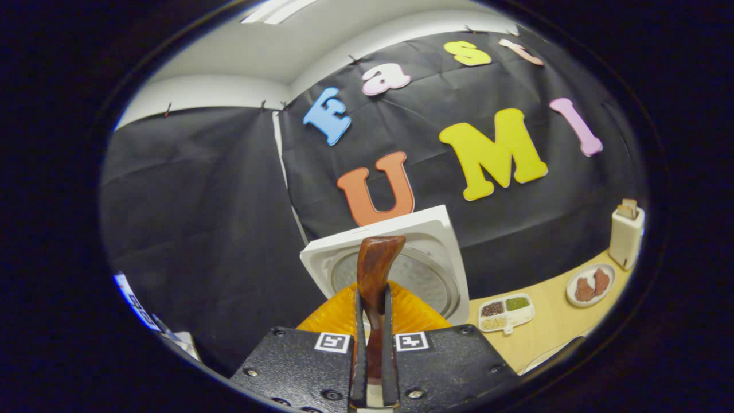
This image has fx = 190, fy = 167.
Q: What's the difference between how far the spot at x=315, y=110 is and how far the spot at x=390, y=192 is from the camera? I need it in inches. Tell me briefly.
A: I'd say 6.1 inches.
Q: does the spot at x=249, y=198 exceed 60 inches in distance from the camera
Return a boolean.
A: false
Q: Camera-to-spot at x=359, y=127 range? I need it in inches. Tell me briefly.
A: Depth: 30.0 inches.
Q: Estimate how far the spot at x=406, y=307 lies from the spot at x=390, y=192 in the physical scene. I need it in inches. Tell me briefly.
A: Somewhere around 25.1 inches.
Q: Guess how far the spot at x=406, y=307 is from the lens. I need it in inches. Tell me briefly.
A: It's about 3.8 inches away.
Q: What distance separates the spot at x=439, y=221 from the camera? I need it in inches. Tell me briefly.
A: The depth is 6.9 inches.
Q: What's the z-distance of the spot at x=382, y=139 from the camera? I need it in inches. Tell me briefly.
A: It's about 27.8 inches away.
